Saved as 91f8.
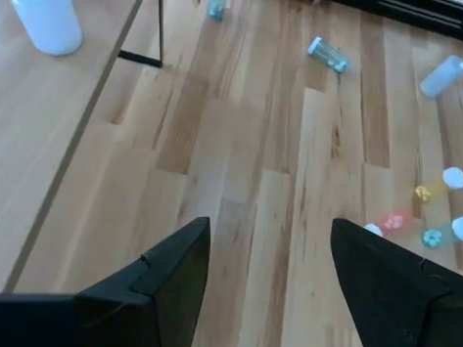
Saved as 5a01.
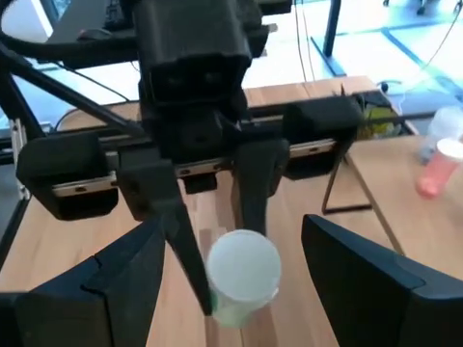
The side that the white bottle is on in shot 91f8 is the left.
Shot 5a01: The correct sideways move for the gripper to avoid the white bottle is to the left.
